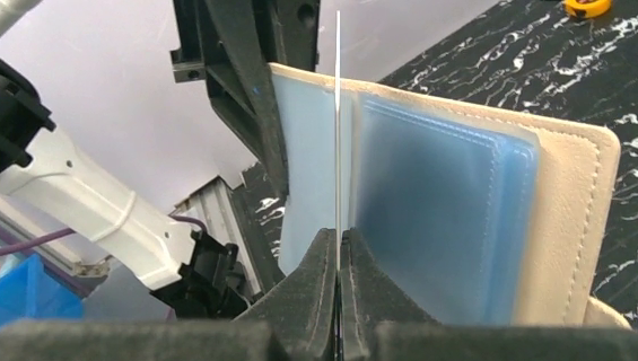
From the camera's viewpoint, the farther of the spot at pixel column 426, row 292 and the spot at pixel column 140, row 251 is the spot at pixel column 140, row 251.
The spot at pixel column 346, row 139 and the spot at pixel column 512, row 146 are 7.0 centimetres apart.
The image puts the spot at pixel column 385, row 218 at a depth of 15.3 centimetres.
The estimated depth of the spot at pixel column 346, row 139 from the camera is 16.6 centimetres.
